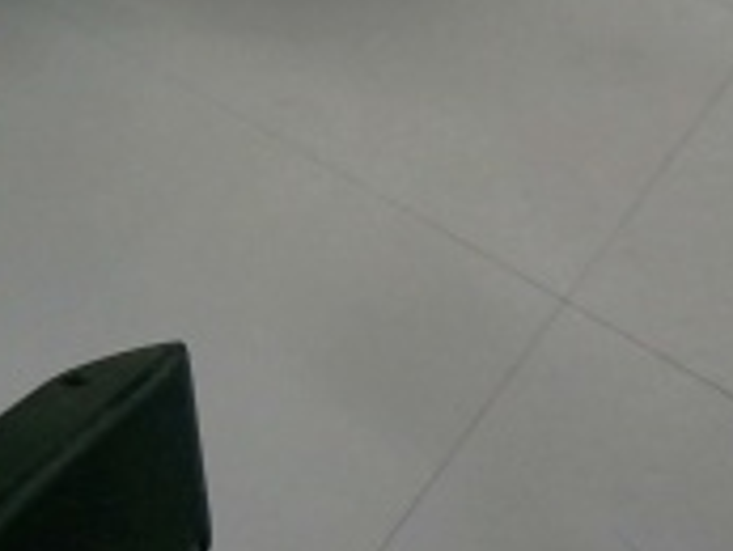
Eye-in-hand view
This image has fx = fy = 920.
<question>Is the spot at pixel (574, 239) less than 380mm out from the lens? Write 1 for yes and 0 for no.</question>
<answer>1</answer>
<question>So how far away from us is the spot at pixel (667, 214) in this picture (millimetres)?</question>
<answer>around 205mm</answer>
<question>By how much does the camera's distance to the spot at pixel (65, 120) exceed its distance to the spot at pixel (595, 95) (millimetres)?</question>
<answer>around 48mm</answer>
